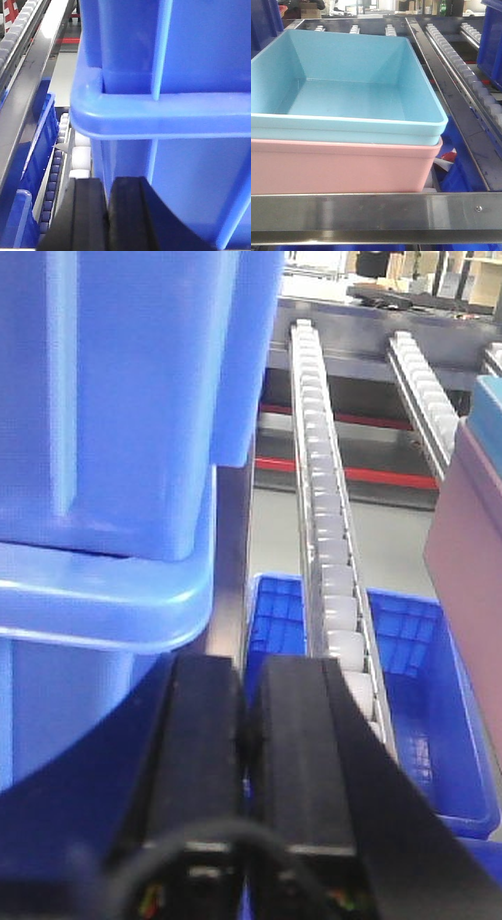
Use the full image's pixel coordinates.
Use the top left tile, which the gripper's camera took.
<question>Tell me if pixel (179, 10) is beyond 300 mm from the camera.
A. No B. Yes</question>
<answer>A</answer>
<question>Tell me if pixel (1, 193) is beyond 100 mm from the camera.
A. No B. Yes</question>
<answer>B</answer>
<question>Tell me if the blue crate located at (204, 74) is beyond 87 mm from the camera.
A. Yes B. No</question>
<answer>A</answer>
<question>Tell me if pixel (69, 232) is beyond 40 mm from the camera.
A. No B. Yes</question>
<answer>B</answer>
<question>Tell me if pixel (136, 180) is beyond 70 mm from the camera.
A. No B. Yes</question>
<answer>B</answer>
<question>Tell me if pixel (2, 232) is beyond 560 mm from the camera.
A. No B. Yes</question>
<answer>A</answer>
